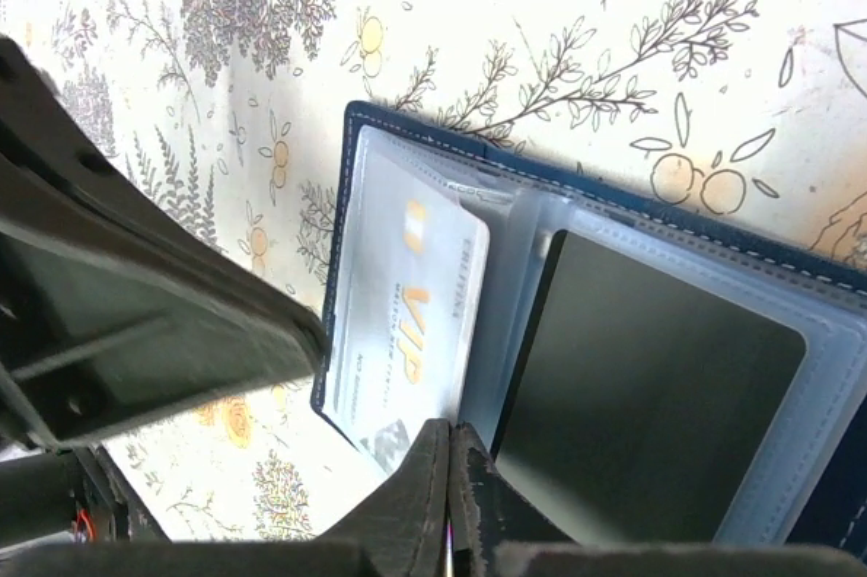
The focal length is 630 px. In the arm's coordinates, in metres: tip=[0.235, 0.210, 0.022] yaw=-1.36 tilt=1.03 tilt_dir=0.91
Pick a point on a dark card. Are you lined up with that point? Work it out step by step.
Dark card: pixel (647, 386)
Going straight down, the gripper lands at: (503, 420)
Error right in the image ~ 0.048 m
Error up in the image ~ 0.017 m
Image right, in the arm's axes = (cos(yaw), sin(yaw)) = (cos(-1.36), sin(-1.36)) = (0.209, -0.978)
Image up, in the arm's axes = (-sin(yaw), cos(yaw)) = (0.978, 0.209)
Move = error right * image right + error up * image up = 0.048 * (0.209, -0.978) + 0.017 * (0.978, 0.209) = (0.027, -0.043) m
New position = tip + move = (0.235, 0.210) + (0.027, -0.043) = (0.262, 0.167) m
Length of the move = sqrt(0.027**2 + (-0.043)**2) = 0.051 m
Lined up (within 0.02 m)? 0.051 >= 0.02, so no
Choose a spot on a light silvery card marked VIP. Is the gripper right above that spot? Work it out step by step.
Light silvery card marked VIP: pixel (411, 313)
Going straight down, the gripper lands at: (503, 420)
Error right in the image ~ -0.010 m
Error up in the image ~ 0.028 m
Image right, in the arm's axes = (cos(yaw), sin(yaw)) = (cos(-1.36), sin(-1.36)) = (0.209, -0.978)
Image up, in the arm's axes = (-sin(yaw), cos(yaw)) = (0.978, 0.209)
Move = error right * image right + error up * image up = -0.010 * (0.209, -0.978) + 0.028 * (0.978, 0.209) = (0.025, 0.016) m
New position = tip + move = (0.235, 0.210) + (0.025, 0.016) = (0.260, 0.226) m
Length of the move = sqrt(0.025**2 + 0.016**2) = 0.030 m
Lined up (within 0.02 m)? 0.030 >= 0.02, so no
